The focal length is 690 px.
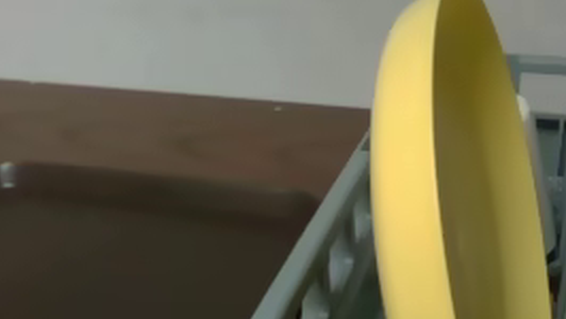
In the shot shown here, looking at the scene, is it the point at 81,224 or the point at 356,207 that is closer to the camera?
the point at 356,207

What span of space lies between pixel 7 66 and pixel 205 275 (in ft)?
1.525

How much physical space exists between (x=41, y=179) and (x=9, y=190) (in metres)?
0.024

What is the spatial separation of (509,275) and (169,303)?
0.196 metres

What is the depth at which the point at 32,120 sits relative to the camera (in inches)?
26.65

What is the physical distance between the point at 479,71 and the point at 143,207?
11.76 inches

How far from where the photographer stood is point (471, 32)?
25.5 centimetres

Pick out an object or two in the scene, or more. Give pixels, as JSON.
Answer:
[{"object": "yellow plate", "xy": [462, 252]}]

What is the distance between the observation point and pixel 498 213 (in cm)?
30.9

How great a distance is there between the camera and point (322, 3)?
24.11 inches

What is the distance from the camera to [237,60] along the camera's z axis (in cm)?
67.0

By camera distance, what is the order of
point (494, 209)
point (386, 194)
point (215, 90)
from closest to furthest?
1. point (386, 194)
2. point (494, 209)
3. point (215, 90)

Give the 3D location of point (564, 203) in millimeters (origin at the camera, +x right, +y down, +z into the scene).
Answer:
(177, 27, 413)

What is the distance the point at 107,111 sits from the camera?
0.685 meters

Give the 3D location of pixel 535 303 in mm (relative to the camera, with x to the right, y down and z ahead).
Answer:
(115, 65, 298)

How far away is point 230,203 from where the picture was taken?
0.498m

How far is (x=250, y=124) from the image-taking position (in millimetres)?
627

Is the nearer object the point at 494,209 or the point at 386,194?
the point at 386,194
